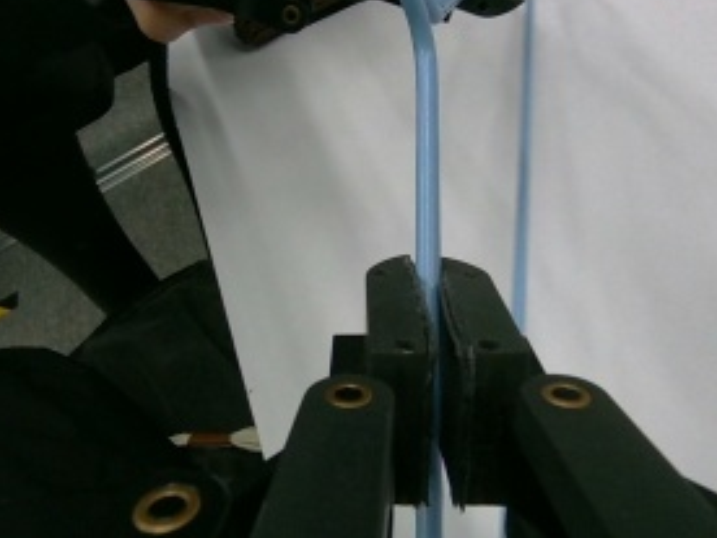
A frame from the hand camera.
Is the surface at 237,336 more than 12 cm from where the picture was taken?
yes
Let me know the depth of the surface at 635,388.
about 19.2 cm
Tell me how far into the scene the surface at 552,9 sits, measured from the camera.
about 29.9 cm
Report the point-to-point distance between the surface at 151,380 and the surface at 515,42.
about 29.8 cm
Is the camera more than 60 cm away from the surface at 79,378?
no
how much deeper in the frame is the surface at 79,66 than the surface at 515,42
about 9.7 cm
